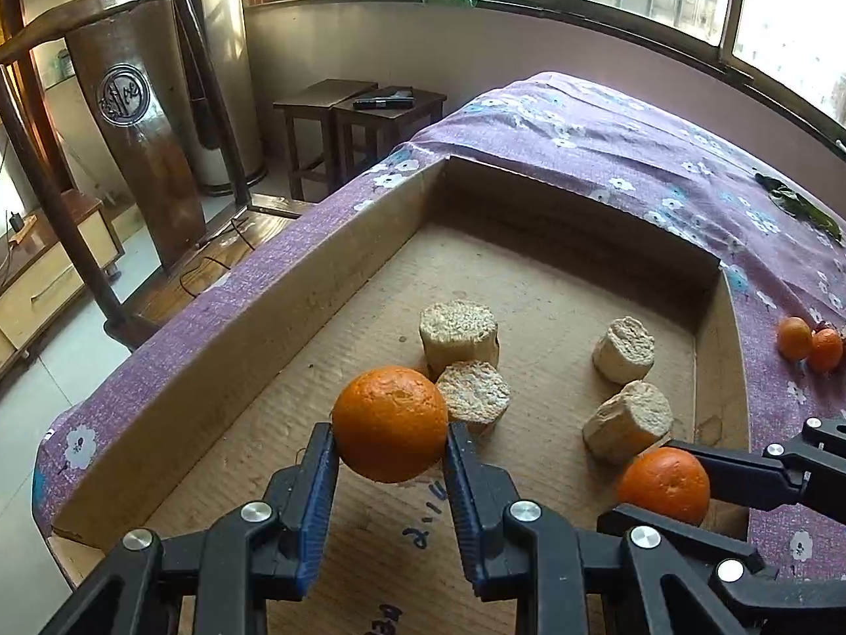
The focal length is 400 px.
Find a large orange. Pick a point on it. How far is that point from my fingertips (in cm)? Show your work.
Where the fingertips would meet: at (390, 434), depth ≈ 13.1 cm
Large orange: at (390, 417), depth ≈ 10.5 cm
Forward = object depth - fingertip depth = 10.5 - 13.1 = -2.6 cm
Right of the fingertips ≈ 0.0 cm
Down from the fingertips ≈ -1.1 cm
Distance = sqrt(forward^2 + right^2 + down^2) = sqrt((-2.6)^2 + 0.0^2 + (-1.1)^2) = 2.8 cm
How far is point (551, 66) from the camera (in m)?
1.059
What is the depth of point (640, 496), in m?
0.102
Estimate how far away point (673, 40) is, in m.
0.829
